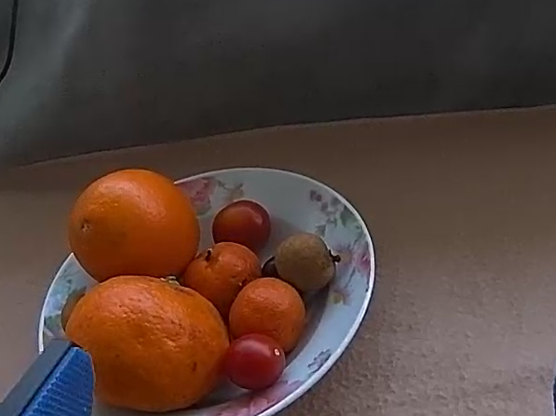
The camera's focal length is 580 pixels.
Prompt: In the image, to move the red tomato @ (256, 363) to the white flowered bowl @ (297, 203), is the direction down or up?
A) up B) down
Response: A)

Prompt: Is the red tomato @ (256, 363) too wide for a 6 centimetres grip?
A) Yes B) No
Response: B)

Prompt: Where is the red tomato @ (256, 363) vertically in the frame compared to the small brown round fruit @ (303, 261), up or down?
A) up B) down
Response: B)

